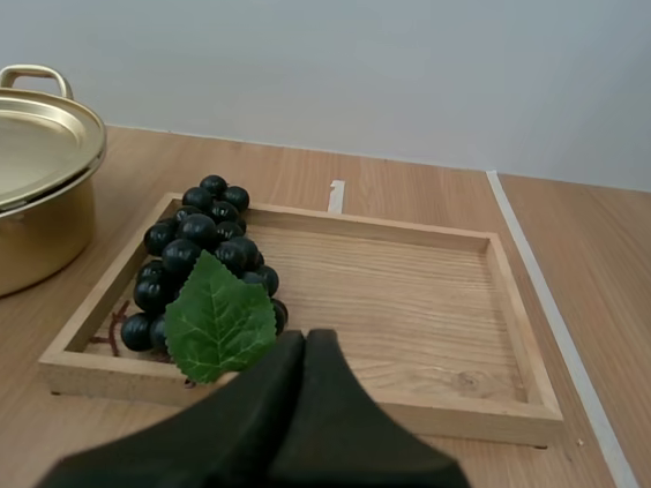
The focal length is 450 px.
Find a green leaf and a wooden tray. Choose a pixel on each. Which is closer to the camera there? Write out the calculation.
Green leaf: at (222, 321), depth ≈ 21.9 cm
Wooden tray: at (391, 292), depth ≈ 30.8 cm
Comparison: 21.9 < 30.8
Closer to the camera: green leaf
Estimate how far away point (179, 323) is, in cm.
20.6
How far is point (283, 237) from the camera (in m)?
0.341
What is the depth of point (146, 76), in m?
0.446
